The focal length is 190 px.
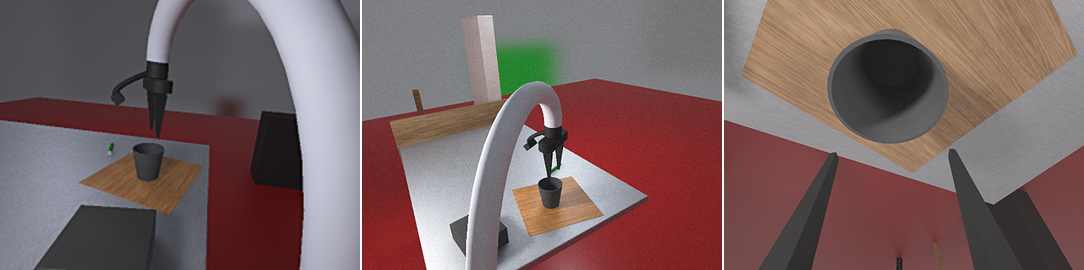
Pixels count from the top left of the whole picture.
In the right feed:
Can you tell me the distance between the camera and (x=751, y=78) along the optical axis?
8.75 inches

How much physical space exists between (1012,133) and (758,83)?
347 mm

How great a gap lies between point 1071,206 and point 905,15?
7.925 feet

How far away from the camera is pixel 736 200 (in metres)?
1.644

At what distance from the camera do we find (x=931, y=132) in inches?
10.97

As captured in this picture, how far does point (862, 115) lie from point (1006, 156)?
0.259 meters

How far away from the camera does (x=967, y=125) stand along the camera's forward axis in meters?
0.272

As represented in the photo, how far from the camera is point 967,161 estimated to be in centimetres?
32.4

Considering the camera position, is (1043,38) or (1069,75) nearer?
(1043,38)

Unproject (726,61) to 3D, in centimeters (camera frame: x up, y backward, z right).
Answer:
(8.2, -21.0, -19.7)

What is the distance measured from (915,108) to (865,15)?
0.102 metres

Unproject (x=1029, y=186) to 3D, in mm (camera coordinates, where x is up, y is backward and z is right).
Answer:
(-439, -1594, 1060)

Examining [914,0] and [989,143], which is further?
[989,143]

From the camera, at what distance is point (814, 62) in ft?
0.694

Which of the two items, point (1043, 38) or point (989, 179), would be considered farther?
point (989, 179)

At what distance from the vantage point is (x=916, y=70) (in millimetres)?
214

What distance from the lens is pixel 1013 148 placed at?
30.5 cm

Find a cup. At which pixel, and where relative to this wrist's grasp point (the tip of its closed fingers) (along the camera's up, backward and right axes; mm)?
(887, 87), offset (68, -102, -12)
